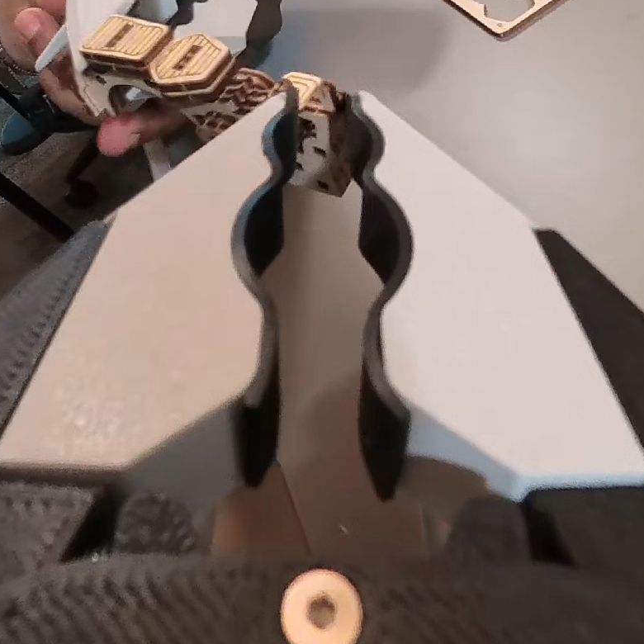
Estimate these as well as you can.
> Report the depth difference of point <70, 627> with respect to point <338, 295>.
-16 cm.
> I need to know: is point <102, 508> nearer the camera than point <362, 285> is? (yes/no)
Yes.
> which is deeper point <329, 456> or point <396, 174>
Point <329, 456>.
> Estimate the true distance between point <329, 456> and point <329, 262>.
6 cm.
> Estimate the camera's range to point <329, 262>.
23 cm.
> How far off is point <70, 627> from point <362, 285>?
17 cm.
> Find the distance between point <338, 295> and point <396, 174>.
12 cm.
